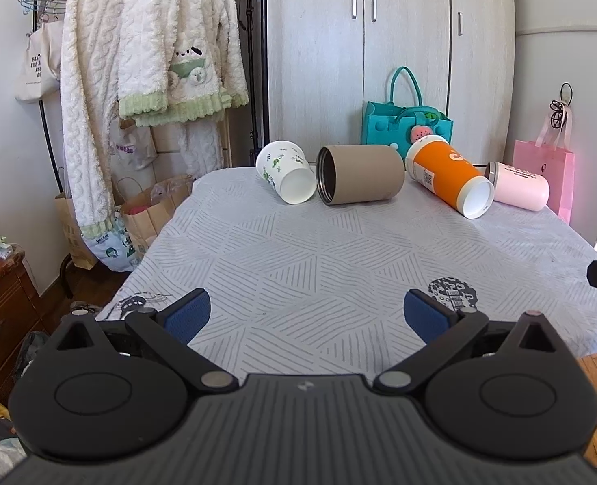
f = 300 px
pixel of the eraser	Can't see any eraser
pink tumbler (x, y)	(518, 186)
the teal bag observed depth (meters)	0.829
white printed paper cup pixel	(285, 171)
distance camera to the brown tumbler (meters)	0.350
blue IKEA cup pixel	No blue IKEA cup in view
